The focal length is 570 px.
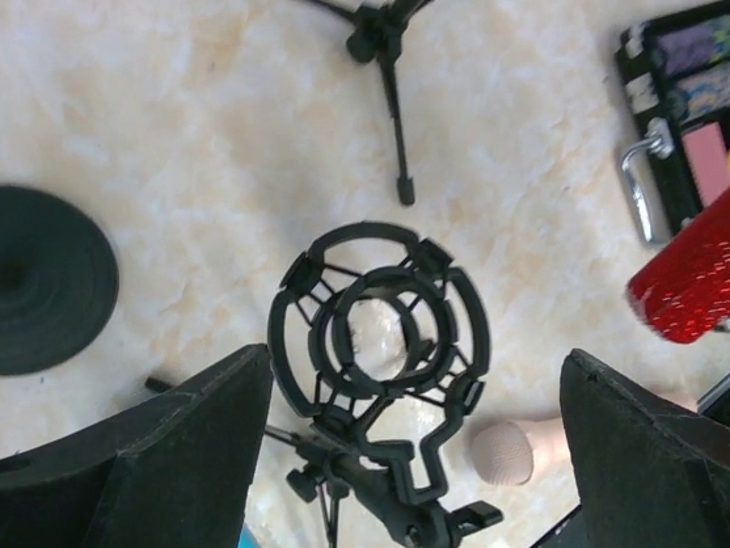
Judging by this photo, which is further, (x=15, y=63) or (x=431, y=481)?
(x=15, y=63)

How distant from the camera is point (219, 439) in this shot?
0.115 meters

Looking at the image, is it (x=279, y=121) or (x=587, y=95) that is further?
(x=587, y=95)

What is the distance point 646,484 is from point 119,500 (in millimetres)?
80

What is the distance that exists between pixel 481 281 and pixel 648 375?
202mm

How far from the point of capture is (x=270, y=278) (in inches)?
15.62

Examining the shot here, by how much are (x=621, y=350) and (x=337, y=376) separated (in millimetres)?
373

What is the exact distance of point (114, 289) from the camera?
356mm

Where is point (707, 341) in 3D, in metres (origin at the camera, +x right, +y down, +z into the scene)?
(0.344, 0.068, 0.540)

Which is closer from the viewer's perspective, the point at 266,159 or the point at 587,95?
the point at 266,159

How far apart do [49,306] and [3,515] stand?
315 millimetres

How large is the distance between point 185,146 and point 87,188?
2.56 inches

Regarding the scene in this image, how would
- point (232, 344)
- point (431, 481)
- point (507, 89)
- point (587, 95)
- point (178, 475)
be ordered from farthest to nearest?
point (587, 95) > point (507, 89) > point (232, 344) > point (431, 481) > point (178, 475)

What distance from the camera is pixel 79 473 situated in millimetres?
71

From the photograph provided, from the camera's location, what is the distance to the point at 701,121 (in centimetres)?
52.6

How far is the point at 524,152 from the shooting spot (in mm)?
478

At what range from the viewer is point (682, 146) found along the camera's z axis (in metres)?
0.490

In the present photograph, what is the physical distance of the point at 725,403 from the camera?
0.532 m

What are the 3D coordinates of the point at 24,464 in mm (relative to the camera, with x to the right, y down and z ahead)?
(-45, 26, 78)

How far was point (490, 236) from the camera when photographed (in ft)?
1.510

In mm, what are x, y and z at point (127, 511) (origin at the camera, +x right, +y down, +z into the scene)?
(-33, 33, 80)

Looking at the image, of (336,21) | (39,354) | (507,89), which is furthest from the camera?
(507,89)

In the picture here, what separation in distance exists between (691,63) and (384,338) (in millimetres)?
383
